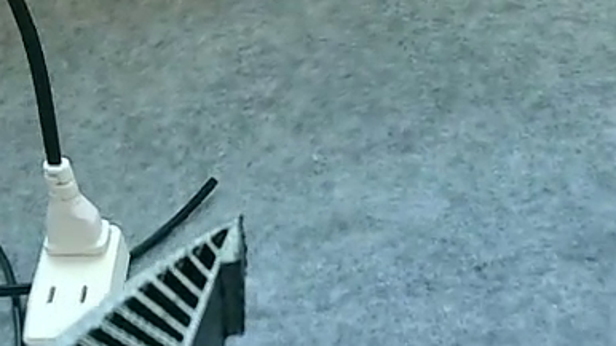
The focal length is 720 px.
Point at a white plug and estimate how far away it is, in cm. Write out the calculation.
Pixel: (83, 255)
Endpoints: (41, 251), (128, 262)
Apparent span = sqrt((128 - 41)^2 + (262 - 251)^2) = 88 px
True span: about 3.2 cm
Depth = focal length * true span / apparent span = 720 * 3.2 / 88 = 26.2 cm
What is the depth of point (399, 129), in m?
0.305
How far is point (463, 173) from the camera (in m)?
0.282
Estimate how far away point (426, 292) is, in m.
0.252
